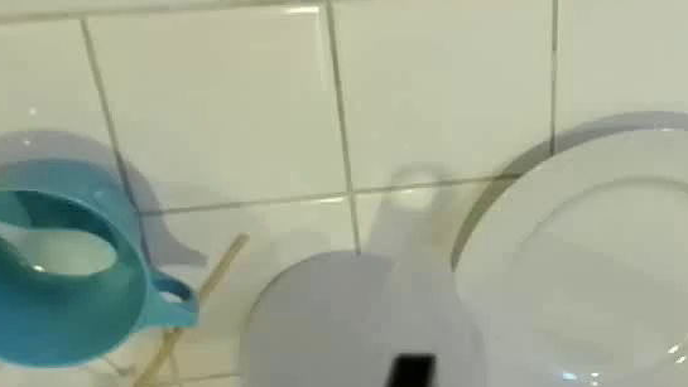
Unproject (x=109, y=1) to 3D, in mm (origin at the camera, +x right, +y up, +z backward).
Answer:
(-104, 86, -462)

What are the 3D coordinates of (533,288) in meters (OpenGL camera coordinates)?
(0.111, -0.055, -0.536)

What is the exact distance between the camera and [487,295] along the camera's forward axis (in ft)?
1.745

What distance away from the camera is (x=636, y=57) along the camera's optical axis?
479 millimetres

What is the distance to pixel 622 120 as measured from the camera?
496mm

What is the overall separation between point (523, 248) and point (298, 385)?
0.151 m

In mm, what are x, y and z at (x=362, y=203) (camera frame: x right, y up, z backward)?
(11, -6, -514)

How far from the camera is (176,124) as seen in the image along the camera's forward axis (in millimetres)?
490

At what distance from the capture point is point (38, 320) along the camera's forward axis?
0.507 m

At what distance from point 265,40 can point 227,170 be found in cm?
7.3

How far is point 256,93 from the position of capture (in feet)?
1.587

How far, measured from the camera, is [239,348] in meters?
0.553

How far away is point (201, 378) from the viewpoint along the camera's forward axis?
1.842 ft

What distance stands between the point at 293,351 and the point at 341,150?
10.7cm

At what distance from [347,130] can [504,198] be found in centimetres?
9.2

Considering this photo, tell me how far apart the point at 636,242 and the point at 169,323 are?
0.864ft

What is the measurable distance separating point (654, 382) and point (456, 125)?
0.718 ft

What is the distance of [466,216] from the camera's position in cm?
51.9
